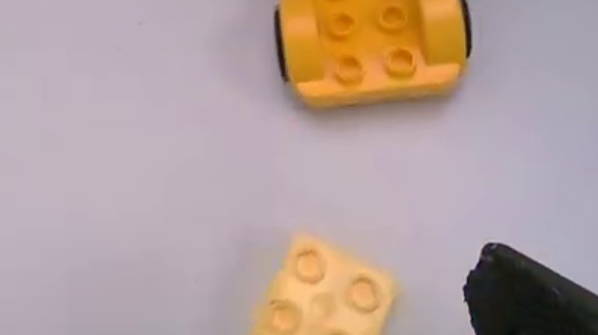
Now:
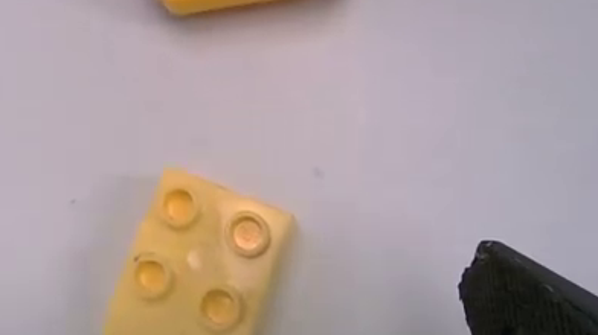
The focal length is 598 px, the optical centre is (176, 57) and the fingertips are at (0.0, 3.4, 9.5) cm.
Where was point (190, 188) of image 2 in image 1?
[318, 250]
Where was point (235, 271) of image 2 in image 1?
[352, 320]
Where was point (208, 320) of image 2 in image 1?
out of view
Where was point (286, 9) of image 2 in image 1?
[404, 108]
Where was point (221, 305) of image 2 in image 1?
out of view
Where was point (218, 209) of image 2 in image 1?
[340, 270]
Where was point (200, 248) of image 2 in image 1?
[324, 300]
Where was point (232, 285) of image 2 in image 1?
[349, 331]
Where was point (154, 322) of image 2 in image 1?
out of view
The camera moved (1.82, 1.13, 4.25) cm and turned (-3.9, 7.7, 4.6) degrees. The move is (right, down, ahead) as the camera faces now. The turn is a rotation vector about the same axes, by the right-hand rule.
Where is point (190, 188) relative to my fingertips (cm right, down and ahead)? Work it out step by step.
In image 1: (318, 250)
Lens distortion: small
Without the rotation = (318, 250) rotated by (3.9, -7.7, -4.6) degrees = (246, 194)
Shift in x = 246 - 190 = 56 px
Pixels from centre = 246 - 176 = 70 px
Depth = (focal length * move right - pixels from centre * move ahead) / shift = (598 * 1.82 - 70 * 4.25) / 56 = (1088.36 - 297.5) / 56 = 790.86 / 56 = 14.1 cm
Right of the camera = (x - centre x) * depth / focal length = (190 - 176) * 14.1 / 598 = 0.3 cm
Down from the camera = (y - centre y) * depth / focal length = (188 - 57) * 14.1 / 598 = 3.1 cm
Offset = (right, down, depth) - fingertips = (0.3, 3.1, 14.1) - (0.0, 3.4, 9.5) = (0.3, -0.3, 4.6) cm
Would the fingertips close on that exact spot? no
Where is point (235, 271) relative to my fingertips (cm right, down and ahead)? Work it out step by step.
In image 1: (352, 320)
Lens distortion: small
Without the rotation = (352, 320) rotated by (3.9, -7.7, -4.6) degrees = (282, 255)
Shift in x = 282 - 235 = 47 px
Pixels from centre = 282 - 176 = 106 px
Depth = (focal length * move right - pixels from centre * move ahead) / shift = (598 * 1.82 - 106 * 4.25) / 47 = (1088.36 - 450.5) / 47 = 637.86 / 47 = 13.6 cm
Right of the camera = (x - centre x) * depth / focal length = (235 - 176) * 13.6 / 598 = 1.3 cm
Down from the camera = (y - centre y) * depth / focal length = (271 - 57) * 13.6 / 598 = 4.9 cm
Offset = (right, down, depth) - fingertips = (1.3, 4.9, 13.6) - (0.0, 3.4, 9.5) = (1.3, 1.5, 4.1) cm
Would the fingertips close on that exact spot? no
